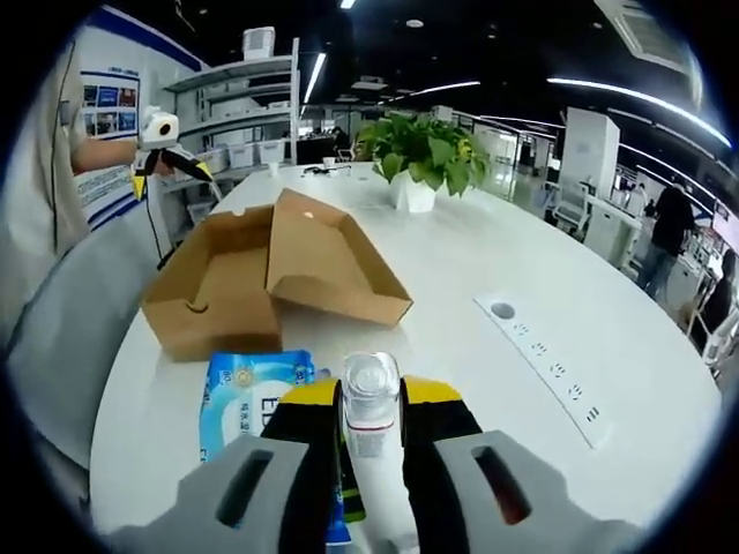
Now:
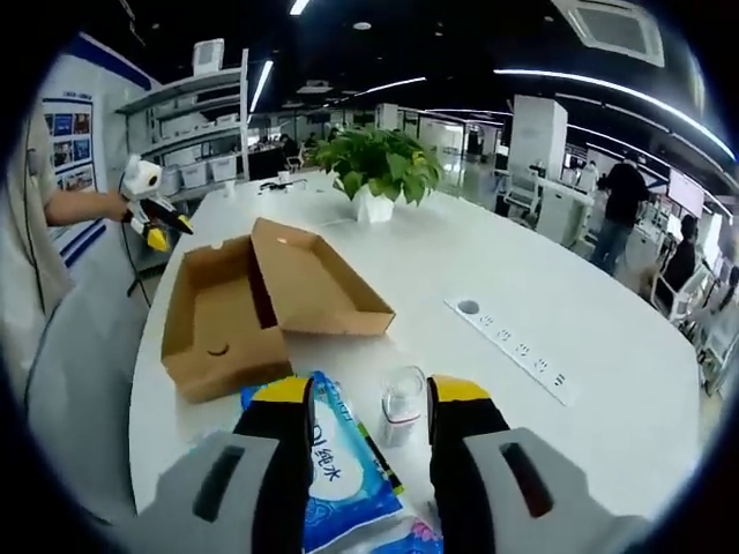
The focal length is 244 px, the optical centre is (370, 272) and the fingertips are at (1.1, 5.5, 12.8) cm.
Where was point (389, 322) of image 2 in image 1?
[405, 311]
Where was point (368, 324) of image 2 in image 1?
[380, 309]
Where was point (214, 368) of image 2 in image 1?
[193, 326]
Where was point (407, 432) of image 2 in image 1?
[378, 442]
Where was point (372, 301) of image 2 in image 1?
[390, 286]
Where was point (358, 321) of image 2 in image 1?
[368, 303]
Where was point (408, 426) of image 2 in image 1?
[379, 435]
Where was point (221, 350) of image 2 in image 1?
[201, 307]
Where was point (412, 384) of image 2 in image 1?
[380, 383]
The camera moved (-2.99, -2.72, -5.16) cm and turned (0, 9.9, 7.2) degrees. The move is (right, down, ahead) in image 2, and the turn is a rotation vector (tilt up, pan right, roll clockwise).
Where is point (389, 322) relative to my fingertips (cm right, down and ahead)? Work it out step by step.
Match in image 1: (405, 311)
Lens distortion: small
Corrected for the turn = (405, 311) rotated by (0, -9.9, -7.2) degrees = (367, 309)
Disparity in x = 367 − 389 = -22 px
Pixels from centre = 367 − 370 = -3 px
Depth = (focal length × move right − pixels from centre × move ahead) ÷ disparity = (244 × (-2.99) − (-3) × (-5.16)) ÷ (-22) = (-729.56 − 15.48) ÷ (-22) = -745.04 ÷ (-22) = 33.9 cm
Right of the camera ≈ 2.7 cm
Down from the camera ≈ 7.1 cm
From the fingertips = (right, down, depth) − fingertips = (2.7, 7.1, 33.9) − (1.1, 5.5, 12.8) = (1.6, 1.6, 21.1) cm
Between the fingers? no
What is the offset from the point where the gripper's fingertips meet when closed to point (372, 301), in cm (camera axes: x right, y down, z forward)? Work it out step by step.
Match in image 1: (390, 286)
Lens distortion: small
Corrected for the turn = (390, 286) rotated by (0, -9.9, -7.2) degrees = (349, 286)
Disparity in x = 349 − 372 = -23 px
Pixels from centre = 349 − 370 = -21 px
Depth = (focal length × move right − pixels from centre × move ahead) ÷ disparity = (244 × (-2.99) − (-21) × (-5.16)) ÷ (-23) = (-729.56 − 108.36) ÷ (-23) = -837.92 ÷ (-23) = 36.4 cm
Right of the camera = (x − centre x) × depth ÷ focal length = (372 − 370) × 36.4 ÷ 244 = 0.3 cm
Down from the camera = (y − centre y) × depth ÷ focal length = (301 − 272) × 36.4 ÷ 244 = 4.3 cm
From the fingertips = (right, down, depth) − fingertips = (0.3, 4.3, 36.4) − (1.1, 5.5, 12.8) = (-0.8, -1.2, 23.6) cm
Between the fingers? no
